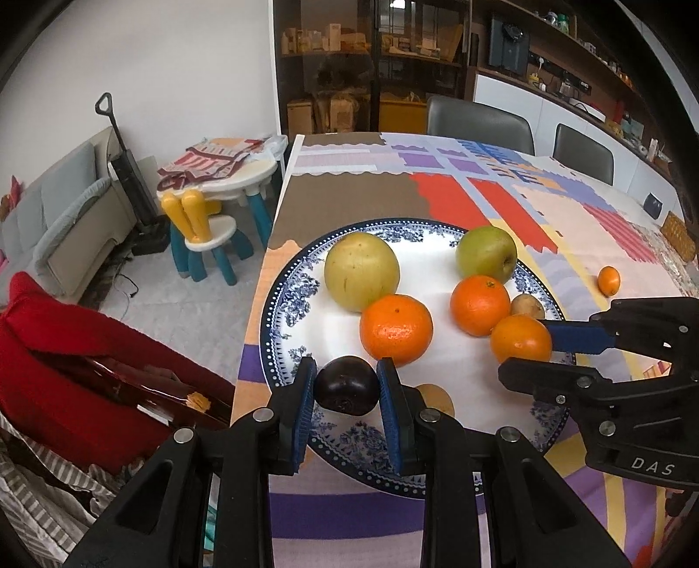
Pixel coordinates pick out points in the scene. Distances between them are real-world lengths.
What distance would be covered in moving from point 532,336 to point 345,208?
22.1cm

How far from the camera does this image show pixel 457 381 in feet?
0.461

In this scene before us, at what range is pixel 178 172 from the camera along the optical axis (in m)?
0.928

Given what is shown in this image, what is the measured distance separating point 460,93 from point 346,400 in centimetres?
136.3

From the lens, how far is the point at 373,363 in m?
0.148

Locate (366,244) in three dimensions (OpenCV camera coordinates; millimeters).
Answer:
(11, -30, 151)

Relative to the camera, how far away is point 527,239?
24.9cm

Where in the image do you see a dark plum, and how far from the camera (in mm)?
[346,385], 102 mm

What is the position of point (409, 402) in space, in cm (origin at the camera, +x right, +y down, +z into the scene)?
(2.2, 3.6, 8.7)

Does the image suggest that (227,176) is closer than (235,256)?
Yes

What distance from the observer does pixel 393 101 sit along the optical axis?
3.079 feet

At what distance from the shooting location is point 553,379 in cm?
8.9

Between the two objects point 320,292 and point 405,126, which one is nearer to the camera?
point 320,292

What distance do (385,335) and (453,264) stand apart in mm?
114

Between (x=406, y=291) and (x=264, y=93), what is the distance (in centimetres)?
147.6

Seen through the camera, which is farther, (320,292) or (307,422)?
(320,292)

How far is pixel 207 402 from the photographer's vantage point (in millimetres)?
175

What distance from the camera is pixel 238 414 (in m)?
0.125
